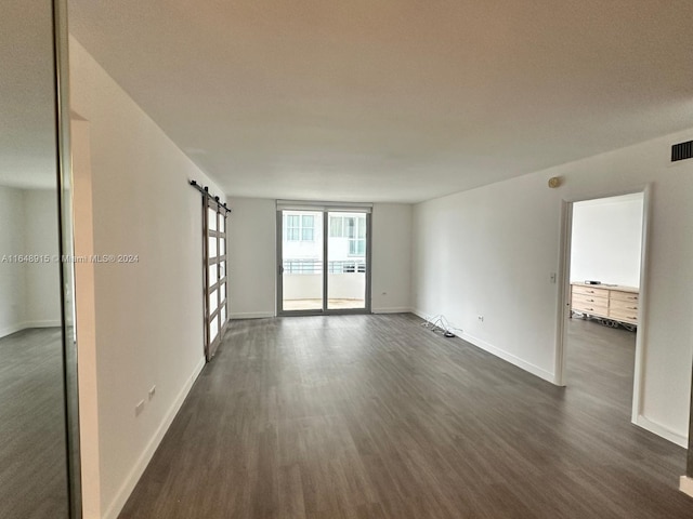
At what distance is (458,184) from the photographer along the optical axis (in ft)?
15.4

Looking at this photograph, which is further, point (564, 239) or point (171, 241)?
point (564, 239)

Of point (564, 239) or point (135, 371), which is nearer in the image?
point (135, 371)

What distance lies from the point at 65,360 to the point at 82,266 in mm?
691

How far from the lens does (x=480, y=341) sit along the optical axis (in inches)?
193

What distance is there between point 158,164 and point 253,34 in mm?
1548

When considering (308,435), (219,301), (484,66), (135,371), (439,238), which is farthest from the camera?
(439,238)

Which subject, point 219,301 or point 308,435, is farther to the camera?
point 219,301

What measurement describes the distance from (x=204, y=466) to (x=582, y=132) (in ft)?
12.2

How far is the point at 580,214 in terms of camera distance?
23.7ft

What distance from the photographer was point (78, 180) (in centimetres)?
153

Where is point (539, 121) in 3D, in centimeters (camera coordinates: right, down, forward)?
(138, -98, 226)

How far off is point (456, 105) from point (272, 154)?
182 cm

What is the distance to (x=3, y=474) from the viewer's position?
0.92m

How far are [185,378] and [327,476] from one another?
1863 mm

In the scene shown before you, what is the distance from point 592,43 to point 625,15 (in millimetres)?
170

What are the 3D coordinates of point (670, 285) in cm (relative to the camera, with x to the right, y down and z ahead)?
(263, 21, 257)

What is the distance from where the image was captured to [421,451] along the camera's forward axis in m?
2.37

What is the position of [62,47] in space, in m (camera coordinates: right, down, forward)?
(-0.88, -0.66, 0.98)

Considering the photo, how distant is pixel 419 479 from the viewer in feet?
6.85

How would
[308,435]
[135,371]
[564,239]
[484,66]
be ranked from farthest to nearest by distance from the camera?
[564,239]
[308,435]
[135,371]
[484,66]

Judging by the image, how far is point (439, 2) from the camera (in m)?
1.16

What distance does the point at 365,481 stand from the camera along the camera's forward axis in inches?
81.3
